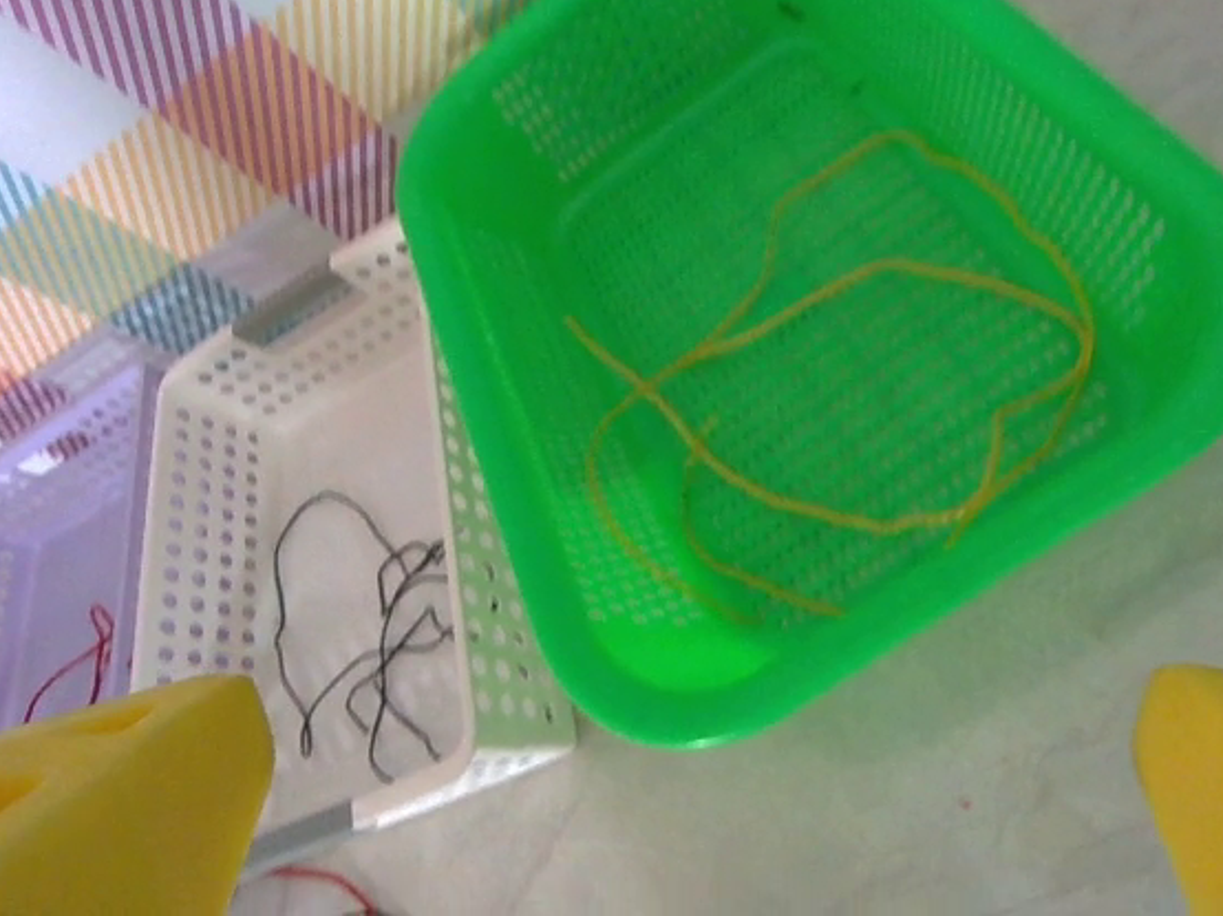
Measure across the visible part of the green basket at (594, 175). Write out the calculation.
Real span ≈ 26.2 cm
Edges: (480, 458), (1090, 72)
Apparent span = √((1090 - 480)² + (458 - 72)²) = 722 px
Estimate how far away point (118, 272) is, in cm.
57.1
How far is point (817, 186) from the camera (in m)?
0.439
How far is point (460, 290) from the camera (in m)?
0.410
